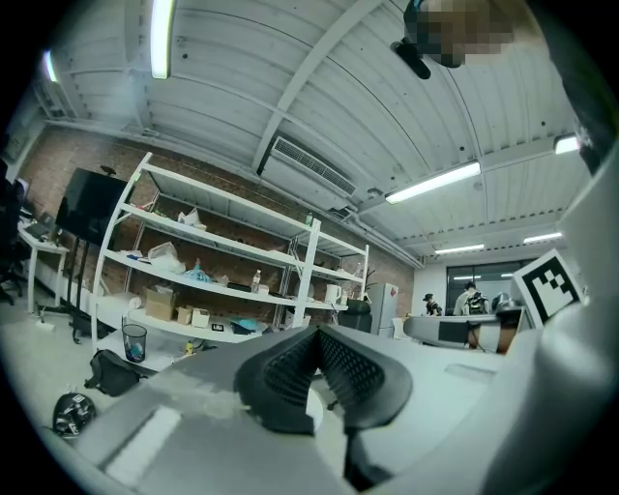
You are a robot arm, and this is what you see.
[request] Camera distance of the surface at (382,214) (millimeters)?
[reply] Approximately 2616 millimeters.
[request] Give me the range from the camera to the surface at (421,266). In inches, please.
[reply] Approximately 149.5 inches.
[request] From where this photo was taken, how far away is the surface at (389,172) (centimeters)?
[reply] Approximately 167.8 centimeters.
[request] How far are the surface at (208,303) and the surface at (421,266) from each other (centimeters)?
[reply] Approximately 508.4 centimeters.
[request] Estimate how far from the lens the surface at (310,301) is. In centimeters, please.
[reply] Approximately 155.5 centimeters.
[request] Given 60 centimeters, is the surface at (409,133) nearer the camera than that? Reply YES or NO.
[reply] NO.
